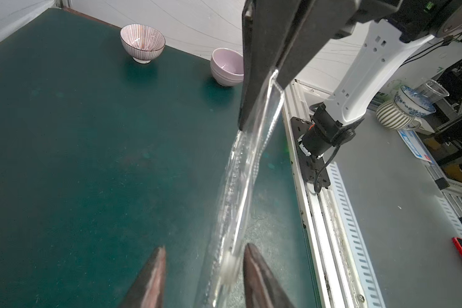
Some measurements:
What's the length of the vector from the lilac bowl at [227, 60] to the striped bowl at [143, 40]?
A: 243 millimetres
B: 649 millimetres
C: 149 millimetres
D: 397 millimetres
A
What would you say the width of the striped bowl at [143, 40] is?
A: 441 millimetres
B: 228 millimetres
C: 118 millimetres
C
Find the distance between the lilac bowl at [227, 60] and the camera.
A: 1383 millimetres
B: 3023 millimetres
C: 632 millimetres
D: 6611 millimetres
C
